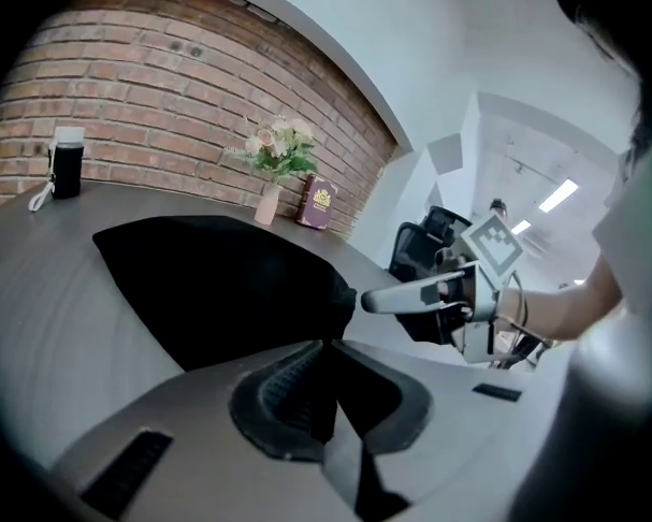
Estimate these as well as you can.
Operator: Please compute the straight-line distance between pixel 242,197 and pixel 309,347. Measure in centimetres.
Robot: I get 61.8 cm.
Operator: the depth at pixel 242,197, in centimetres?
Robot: The camera is 54.4 cm from pixel 242,197.
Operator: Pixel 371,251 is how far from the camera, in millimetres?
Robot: That's 993 mm.
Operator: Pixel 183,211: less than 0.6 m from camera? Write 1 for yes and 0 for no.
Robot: 1
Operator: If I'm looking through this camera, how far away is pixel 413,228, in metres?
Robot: It's 0.874 m away.
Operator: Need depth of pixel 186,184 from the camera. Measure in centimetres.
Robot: Roughly 39.6 cm.
